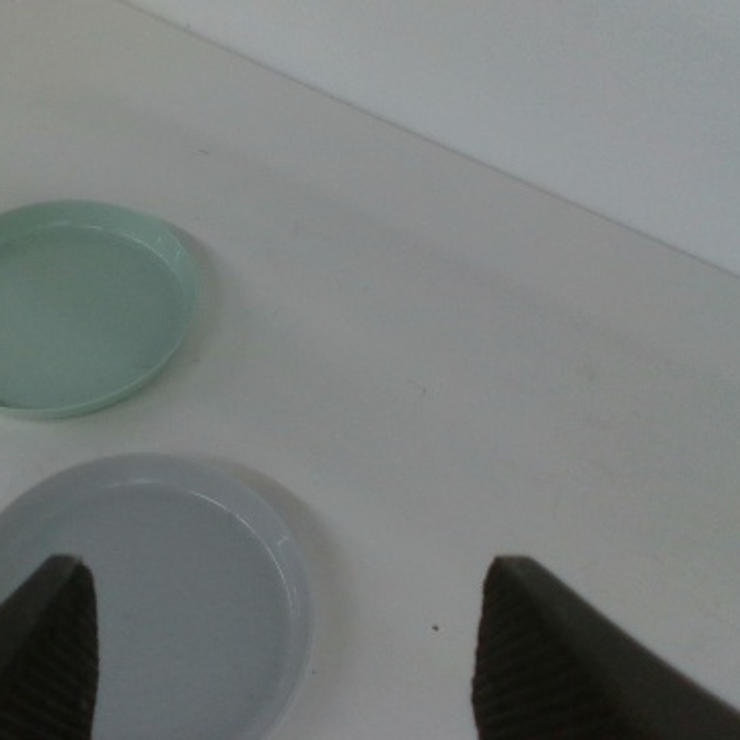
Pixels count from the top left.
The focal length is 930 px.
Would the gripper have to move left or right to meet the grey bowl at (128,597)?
left
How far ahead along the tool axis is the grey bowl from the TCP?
about 32.2 cm
